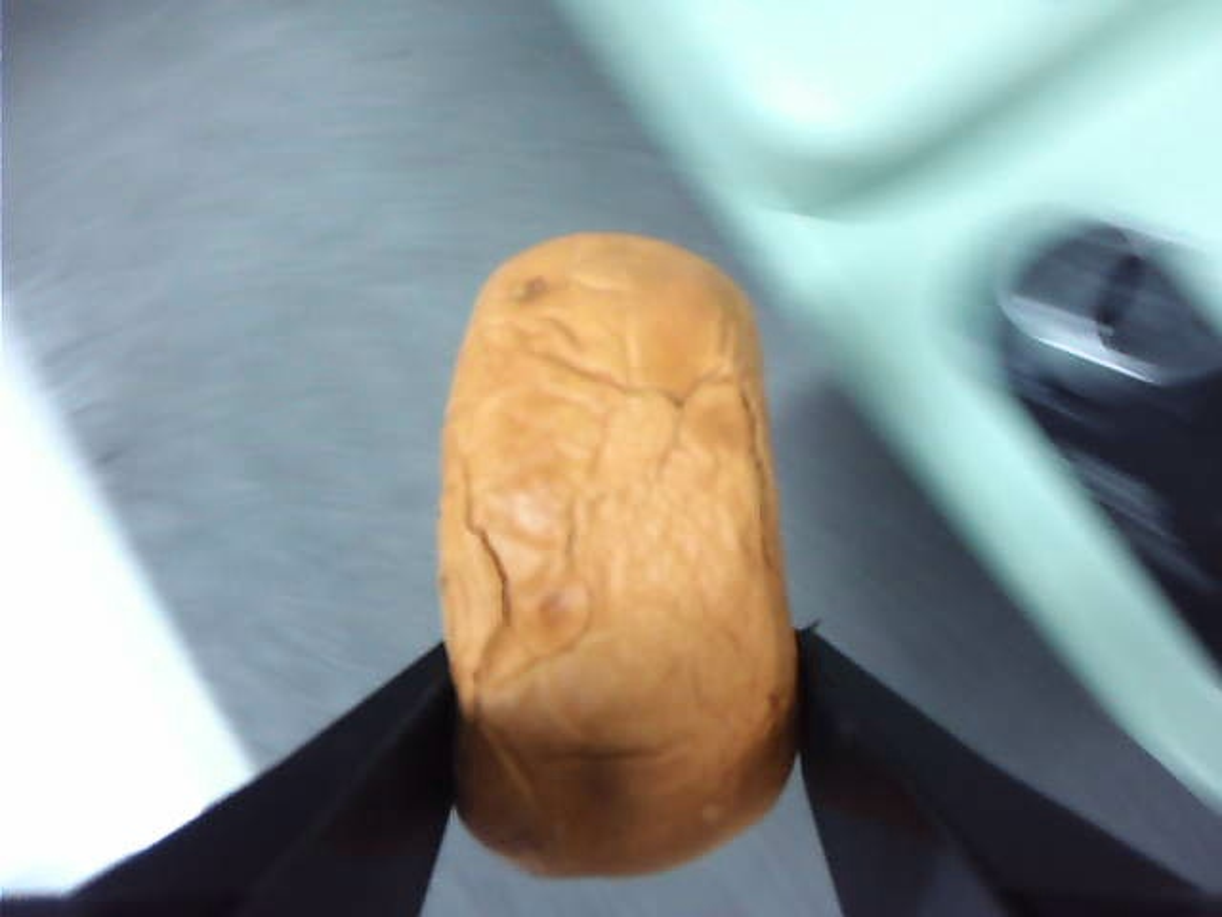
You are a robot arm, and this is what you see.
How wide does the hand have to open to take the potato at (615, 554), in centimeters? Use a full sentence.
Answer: The breadth of the potato at (615, 554) is about 4.1 centimeters.
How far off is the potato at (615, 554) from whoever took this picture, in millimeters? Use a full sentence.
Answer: In this image, the depth of the potato at (615, 554) is roughly 97 millimeters.
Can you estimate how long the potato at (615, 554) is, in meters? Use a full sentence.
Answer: Measured end to end, the potato at (615, 554) is approximately 0.081 meters.
